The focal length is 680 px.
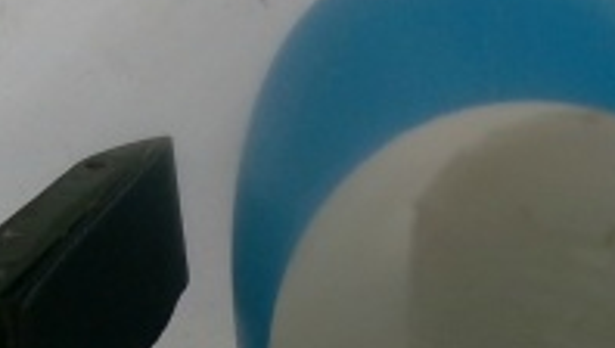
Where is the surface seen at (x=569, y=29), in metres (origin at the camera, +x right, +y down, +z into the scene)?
(0.087, -0.048, 0.212)

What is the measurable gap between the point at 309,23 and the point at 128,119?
0.231ft

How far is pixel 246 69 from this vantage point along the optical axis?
0.23m

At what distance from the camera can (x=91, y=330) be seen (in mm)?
80

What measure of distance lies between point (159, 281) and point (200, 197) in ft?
0.46

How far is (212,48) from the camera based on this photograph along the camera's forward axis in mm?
235

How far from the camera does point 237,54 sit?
0.23m

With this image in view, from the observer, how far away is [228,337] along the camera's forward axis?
0.794 feet

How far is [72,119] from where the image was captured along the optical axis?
9.60 inches

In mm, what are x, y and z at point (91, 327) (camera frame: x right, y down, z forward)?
(-24, 17, 80)

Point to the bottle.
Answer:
[427, 63]

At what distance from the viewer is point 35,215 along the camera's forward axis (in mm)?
83

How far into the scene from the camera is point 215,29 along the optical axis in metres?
0.23
